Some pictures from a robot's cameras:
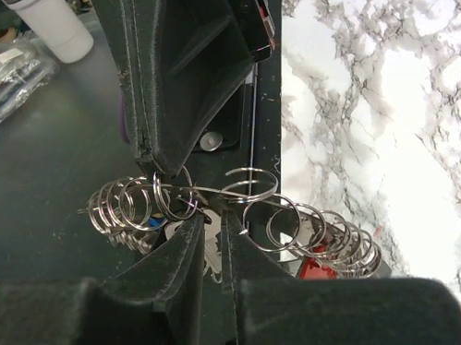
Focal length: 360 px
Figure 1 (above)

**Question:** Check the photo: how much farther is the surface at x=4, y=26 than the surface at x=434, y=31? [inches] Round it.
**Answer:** 82 inches

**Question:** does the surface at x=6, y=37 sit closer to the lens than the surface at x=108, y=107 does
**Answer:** no

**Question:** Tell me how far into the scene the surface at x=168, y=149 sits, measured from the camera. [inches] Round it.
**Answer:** 5 inches

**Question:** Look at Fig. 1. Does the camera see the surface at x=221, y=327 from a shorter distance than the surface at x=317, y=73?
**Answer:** yes

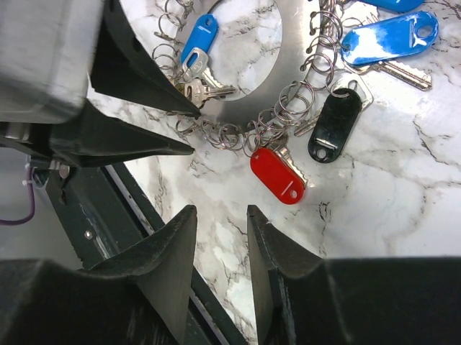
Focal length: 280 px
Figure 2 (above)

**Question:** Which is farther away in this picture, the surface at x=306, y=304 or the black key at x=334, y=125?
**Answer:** the black key at x=334, y=125

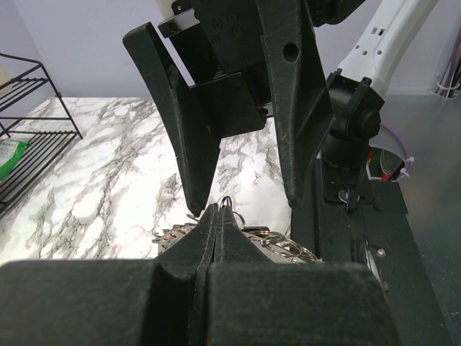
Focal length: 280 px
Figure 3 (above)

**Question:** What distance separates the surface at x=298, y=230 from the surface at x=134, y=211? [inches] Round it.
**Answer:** 10 inches

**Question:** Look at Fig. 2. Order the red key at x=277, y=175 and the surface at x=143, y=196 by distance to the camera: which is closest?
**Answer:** the red key at x=277, y=175

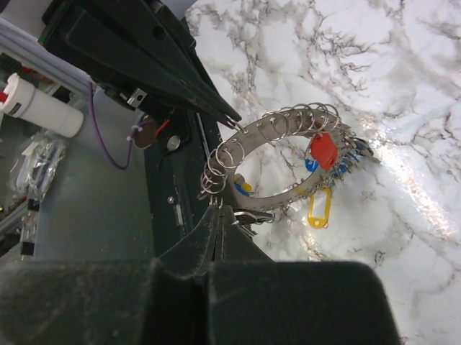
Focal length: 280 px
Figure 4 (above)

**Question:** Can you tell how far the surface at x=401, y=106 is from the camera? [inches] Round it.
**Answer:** 12 inches

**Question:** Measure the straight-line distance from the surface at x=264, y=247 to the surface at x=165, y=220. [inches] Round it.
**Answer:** 7 inches

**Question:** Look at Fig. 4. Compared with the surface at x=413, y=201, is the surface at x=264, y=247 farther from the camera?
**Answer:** yes

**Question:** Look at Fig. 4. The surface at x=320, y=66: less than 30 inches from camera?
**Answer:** yes

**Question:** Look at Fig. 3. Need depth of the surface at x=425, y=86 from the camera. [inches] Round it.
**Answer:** 26 inches

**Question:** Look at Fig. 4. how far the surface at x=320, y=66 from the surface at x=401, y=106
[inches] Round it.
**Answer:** 5 inches

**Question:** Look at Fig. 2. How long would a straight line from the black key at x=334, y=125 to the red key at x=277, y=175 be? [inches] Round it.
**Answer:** 2 inches

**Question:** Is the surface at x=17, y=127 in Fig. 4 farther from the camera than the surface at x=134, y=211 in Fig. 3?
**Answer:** yes

